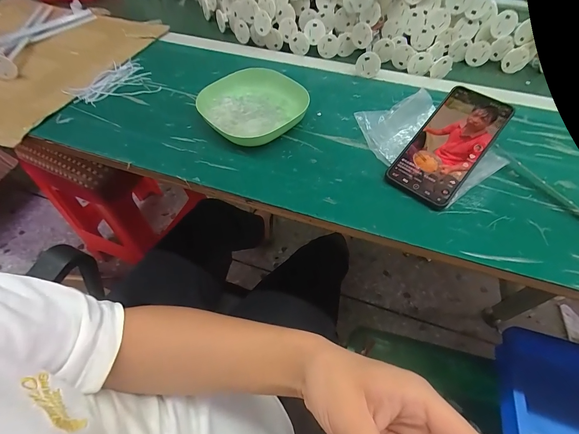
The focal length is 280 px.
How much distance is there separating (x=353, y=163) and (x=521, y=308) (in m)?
0.89

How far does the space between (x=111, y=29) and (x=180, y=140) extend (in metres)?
0.45

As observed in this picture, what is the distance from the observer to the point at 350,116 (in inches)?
16.70

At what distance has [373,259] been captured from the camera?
1.13m

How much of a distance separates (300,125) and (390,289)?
2.784ft

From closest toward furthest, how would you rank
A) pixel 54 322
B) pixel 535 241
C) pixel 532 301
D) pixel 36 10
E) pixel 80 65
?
pixel 54 322 → pixel 535 241 → pixel 80 65 → pixel 36 10 → pixel 532 301

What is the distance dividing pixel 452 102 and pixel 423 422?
1.179 feet

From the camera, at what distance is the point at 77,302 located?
259mm

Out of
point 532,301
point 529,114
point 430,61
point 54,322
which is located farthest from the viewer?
point 532,301

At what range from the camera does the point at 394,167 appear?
0.34 metres

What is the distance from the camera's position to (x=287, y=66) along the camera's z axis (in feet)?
1.71

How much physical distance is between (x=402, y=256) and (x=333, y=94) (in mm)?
864

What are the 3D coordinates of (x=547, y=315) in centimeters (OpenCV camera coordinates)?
(93.3, 35.7, 102.9)

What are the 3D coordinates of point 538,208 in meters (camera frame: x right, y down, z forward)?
(0.288, -0.010, 0.328)

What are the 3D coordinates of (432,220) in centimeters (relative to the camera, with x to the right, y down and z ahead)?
(15.9, 0.4, 31.7)

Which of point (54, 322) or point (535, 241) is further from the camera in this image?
point (535, 241)

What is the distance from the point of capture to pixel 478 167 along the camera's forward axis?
0.35 meters

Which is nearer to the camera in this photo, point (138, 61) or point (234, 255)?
point (138, 61)

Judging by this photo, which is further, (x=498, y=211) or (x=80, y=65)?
(x=80, y=65)

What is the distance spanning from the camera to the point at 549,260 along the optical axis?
0.29 m

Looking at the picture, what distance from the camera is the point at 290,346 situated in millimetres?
236

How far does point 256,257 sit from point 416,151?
0.85m

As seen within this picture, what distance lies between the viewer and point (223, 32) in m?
0.63
